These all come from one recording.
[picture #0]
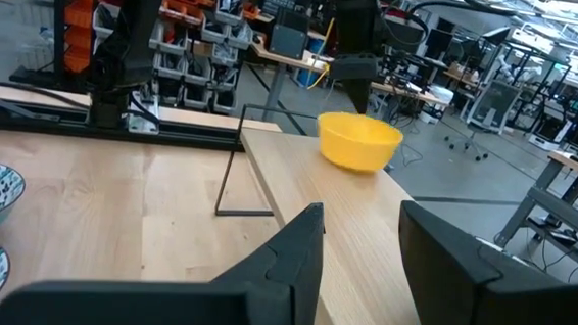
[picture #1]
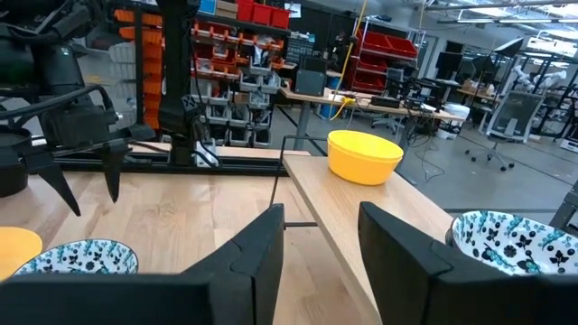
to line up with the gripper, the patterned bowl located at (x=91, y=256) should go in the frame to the right.
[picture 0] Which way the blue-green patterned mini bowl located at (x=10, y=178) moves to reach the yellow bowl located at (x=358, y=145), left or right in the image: right.
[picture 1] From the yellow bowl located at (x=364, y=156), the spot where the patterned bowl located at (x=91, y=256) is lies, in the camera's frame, 36 cm to the left, 13 cm down and 5 cm back.
